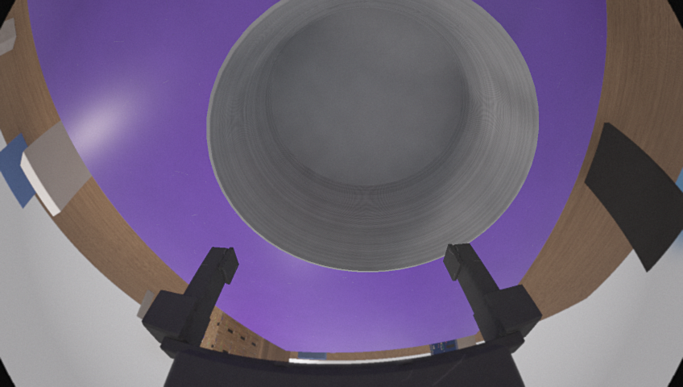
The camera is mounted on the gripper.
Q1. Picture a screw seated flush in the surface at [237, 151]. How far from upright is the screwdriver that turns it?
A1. approx. 88 deg

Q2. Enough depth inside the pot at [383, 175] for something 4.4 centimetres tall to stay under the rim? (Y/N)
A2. Y

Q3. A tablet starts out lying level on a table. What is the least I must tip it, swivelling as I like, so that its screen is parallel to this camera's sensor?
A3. approx. 40 deg

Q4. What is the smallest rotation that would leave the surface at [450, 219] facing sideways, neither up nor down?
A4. approx. 2 deg

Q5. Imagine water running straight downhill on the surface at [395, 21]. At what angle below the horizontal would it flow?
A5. approx. 0 deg

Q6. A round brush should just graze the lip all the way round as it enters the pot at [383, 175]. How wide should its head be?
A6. approx. 16.3 centimetres

